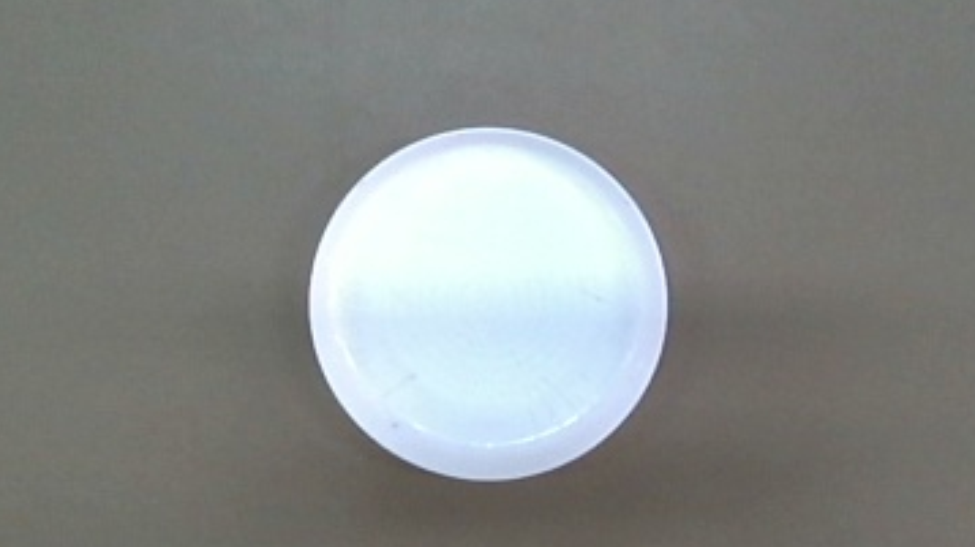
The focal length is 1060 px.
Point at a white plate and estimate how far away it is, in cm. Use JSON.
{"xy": [488, 281], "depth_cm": 54.8}
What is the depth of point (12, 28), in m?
0.530
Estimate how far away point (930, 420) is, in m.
0.572
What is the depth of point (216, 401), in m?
0.568
